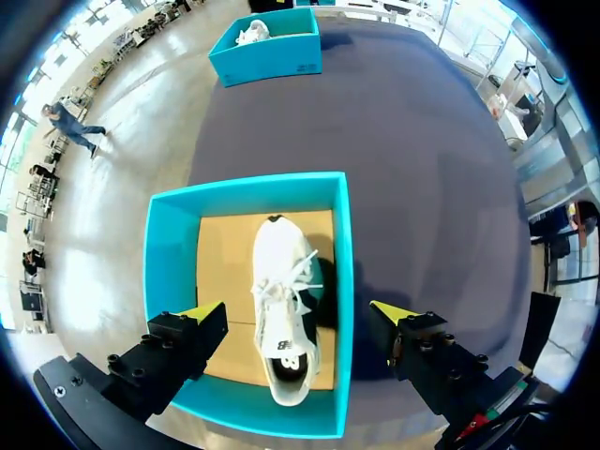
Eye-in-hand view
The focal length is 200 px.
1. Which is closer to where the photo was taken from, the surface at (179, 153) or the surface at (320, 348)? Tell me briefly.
the surface at (320, 348)
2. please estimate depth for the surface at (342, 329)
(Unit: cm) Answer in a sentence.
The depth is 23 centimeters.
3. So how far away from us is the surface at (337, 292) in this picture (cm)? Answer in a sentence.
Its depth is about 30 centimeters.
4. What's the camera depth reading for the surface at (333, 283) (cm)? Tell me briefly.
Around 33 centimeters.
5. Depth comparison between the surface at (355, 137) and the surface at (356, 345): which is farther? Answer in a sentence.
I'd go with the surface at (355, 137).
